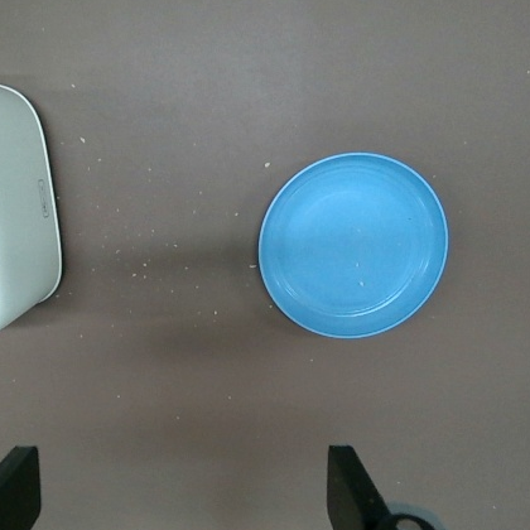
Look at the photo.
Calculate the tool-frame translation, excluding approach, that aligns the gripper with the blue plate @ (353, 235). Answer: Right 15.9cm; up 6.9cm
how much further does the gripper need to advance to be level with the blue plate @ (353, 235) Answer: About 37.3cm
